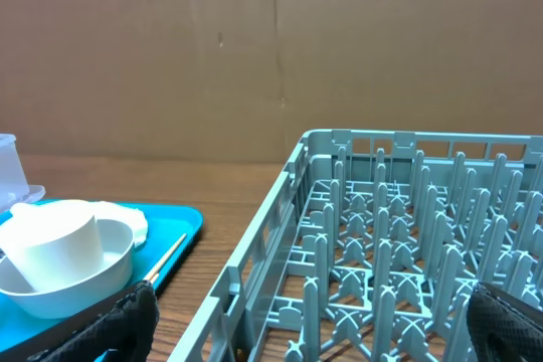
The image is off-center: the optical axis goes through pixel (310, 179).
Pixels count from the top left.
Determine where the small white cup lies with respect to the gripper's fingertips, reporting x, y, z in meters with camera axes x right, y down, z forward. (-0.230, 0.016, 0.186)
